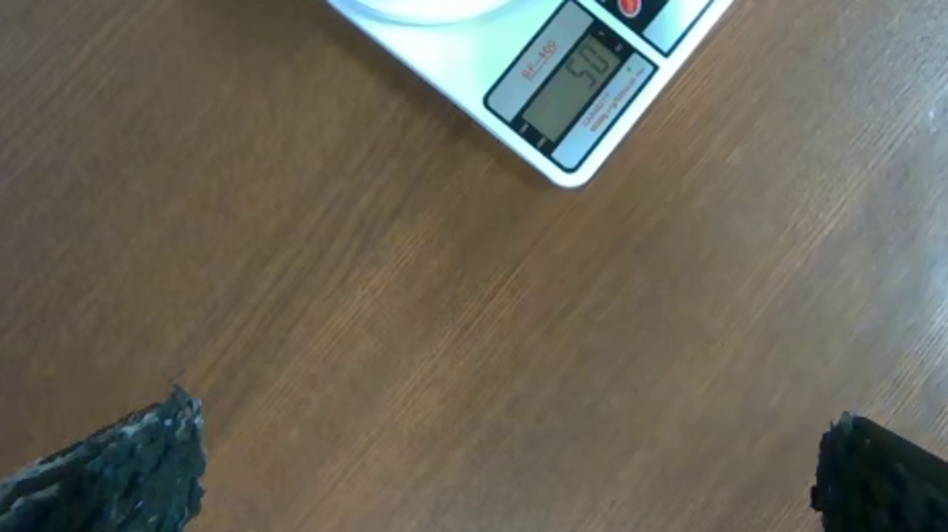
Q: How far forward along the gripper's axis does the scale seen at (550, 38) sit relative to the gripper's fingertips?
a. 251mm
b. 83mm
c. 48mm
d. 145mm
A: a
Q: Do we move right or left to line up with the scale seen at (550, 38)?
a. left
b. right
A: b
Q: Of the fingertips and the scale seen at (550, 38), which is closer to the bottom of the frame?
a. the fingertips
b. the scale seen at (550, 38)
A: a
